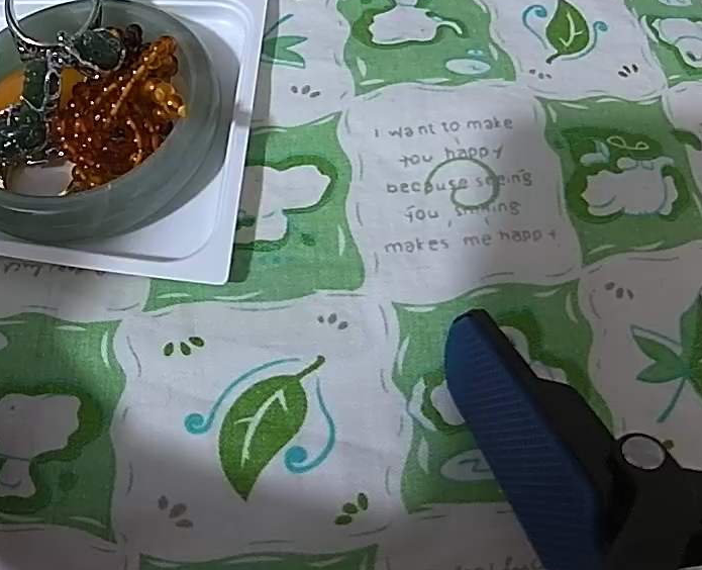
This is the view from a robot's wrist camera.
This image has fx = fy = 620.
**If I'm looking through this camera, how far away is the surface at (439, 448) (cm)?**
Around 12 centimetres.

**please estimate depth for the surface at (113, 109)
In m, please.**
Around 0.12 metres.

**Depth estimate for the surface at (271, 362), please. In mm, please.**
Around 120 millimetres.

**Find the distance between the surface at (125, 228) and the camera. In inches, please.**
Around 5 inches.

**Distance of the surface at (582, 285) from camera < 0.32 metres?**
Yep.

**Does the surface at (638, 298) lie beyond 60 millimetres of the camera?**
Yep.

